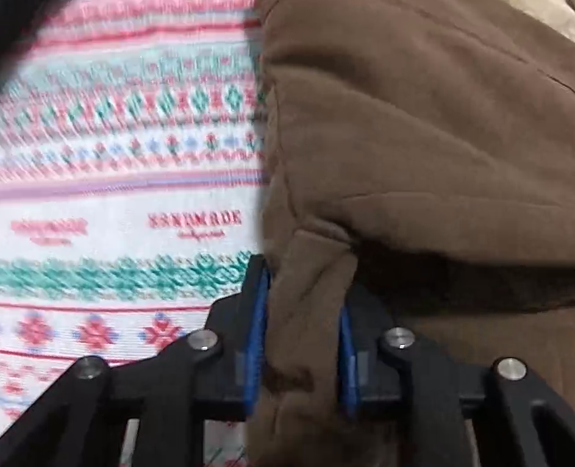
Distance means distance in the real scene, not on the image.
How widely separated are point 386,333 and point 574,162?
141 mm

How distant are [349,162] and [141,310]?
97mm

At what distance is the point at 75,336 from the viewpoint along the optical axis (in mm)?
132

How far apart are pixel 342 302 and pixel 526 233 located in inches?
2.94

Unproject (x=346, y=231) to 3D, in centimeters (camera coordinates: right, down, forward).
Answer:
(1.7, 0.0, 10.8)

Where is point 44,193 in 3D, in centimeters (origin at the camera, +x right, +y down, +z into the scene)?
(-11.3, -1.4, 14.8)

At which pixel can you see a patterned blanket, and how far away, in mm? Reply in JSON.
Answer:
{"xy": [99, 155], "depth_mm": 158}

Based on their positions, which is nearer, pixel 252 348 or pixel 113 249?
pixel 252 348

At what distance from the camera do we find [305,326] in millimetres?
98

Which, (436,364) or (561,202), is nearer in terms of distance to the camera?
(436,364)

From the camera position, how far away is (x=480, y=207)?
11.4 centimetres

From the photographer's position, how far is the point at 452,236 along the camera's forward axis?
10.9 centimetres

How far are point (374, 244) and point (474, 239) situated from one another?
0.034 m

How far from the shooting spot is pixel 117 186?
154 mm

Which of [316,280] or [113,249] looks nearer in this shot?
[316,280]

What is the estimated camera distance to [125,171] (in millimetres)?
157

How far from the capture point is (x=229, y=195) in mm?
161

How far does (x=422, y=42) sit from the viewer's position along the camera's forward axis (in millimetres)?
132
